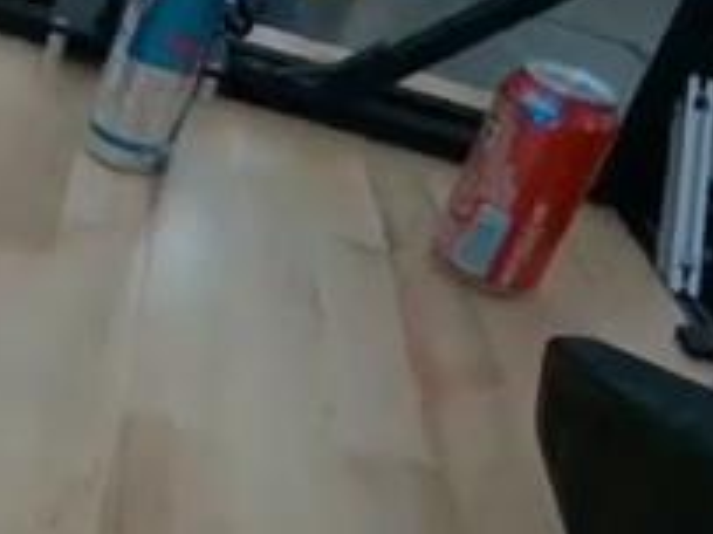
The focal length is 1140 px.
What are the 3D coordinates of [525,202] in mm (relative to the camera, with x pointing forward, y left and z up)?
(635, -87, 36)

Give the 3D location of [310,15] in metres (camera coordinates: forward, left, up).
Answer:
(3.419, 0.143, 0.755)

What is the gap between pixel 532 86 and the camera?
24.25 inches

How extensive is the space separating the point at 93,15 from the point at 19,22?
0.05 meters

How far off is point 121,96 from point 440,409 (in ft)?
0.80

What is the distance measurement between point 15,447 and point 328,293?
0.739ft

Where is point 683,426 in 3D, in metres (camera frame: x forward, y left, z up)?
(0.092, -0.024, -0.012)

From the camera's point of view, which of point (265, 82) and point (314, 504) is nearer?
point (314, 504)

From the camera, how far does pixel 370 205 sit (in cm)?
71.2

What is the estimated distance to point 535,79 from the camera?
617 mm

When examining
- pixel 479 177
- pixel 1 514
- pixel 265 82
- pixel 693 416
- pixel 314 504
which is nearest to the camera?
pixel 693 416

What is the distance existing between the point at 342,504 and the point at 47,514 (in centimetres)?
12.1

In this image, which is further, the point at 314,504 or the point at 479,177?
the point at 479,177

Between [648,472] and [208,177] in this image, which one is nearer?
[648,472]

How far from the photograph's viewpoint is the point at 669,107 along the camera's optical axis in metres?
0.84

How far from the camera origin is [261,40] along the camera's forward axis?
34.46 inches

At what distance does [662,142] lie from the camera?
0.84 m

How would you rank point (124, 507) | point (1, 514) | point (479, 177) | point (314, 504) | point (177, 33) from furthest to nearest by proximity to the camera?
point (479, 177)
point (177, 33)
point (314, 504)
point (124, 507)
point (1, 514)

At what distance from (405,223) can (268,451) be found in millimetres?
271

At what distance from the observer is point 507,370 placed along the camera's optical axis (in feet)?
1.97

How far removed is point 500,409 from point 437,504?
3.69 inches

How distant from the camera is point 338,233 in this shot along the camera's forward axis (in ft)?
2.19

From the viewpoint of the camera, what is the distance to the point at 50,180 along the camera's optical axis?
590 millimetres
